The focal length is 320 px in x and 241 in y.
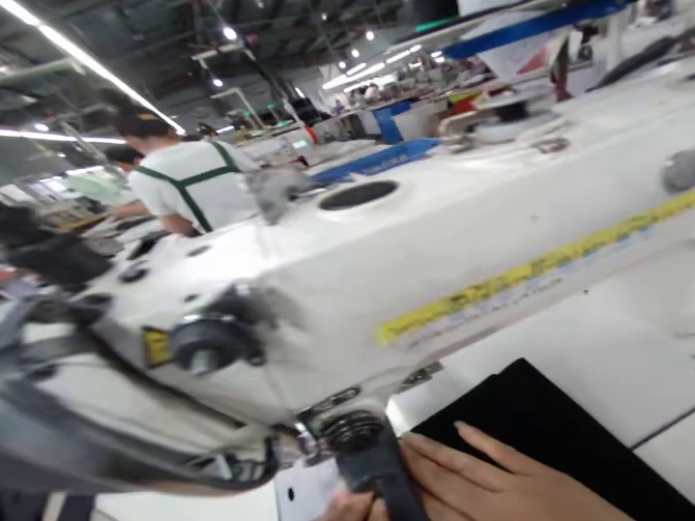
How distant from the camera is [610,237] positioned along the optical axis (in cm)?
10.7

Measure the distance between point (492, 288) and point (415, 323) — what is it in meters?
0.032

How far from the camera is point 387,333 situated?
10.4cm

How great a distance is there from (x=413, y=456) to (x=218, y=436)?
0.480ft

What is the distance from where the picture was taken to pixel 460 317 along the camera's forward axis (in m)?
0.109

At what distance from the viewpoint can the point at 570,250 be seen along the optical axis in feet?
0.346

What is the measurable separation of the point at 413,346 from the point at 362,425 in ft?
0.173

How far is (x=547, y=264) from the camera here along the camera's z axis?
10.6 centimetres

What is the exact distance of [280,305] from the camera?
0.094 meters

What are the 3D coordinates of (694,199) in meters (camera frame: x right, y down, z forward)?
(0.134, -0.032, 0.106)

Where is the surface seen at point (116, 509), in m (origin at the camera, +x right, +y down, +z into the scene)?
(-0.186, 0.271, 0.277)

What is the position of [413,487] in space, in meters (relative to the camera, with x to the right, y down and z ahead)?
(0.038, 0.177, 0.169)

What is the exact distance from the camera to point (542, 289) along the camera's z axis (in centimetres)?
11.2

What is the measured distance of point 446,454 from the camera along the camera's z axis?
0.182m

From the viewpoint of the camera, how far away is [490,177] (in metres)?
0.101
